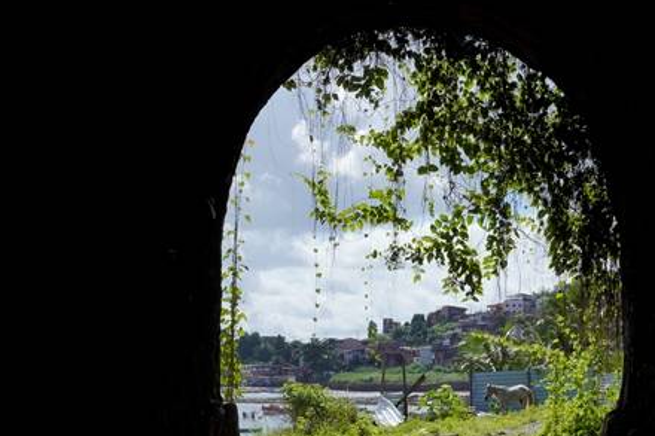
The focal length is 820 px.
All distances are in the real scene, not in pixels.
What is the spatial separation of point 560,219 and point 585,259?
416mm

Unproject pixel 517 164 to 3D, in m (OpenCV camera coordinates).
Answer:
(1.60, -0.46, 6.80)

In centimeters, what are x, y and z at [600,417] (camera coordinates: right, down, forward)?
(254, 186, 734)

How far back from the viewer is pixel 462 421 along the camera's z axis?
16268mm

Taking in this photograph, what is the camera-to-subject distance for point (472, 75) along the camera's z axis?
6.66 meters

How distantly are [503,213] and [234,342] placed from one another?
3.34m

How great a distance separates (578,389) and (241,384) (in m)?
3.73

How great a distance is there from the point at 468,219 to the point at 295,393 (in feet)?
33.7

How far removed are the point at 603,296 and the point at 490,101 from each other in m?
1.87

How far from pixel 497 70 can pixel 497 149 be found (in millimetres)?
679

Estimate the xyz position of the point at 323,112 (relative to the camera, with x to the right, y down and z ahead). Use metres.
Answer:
(-0.03, -0.85, 6.69)

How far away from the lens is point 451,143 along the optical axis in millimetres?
7168

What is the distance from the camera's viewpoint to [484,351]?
77.9ft

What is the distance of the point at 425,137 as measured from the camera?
288 inches

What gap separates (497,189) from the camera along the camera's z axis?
7.13 metres

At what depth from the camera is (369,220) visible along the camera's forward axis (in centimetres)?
792

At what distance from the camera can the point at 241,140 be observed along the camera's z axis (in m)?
4.91

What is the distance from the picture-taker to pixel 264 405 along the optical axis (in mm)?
17104
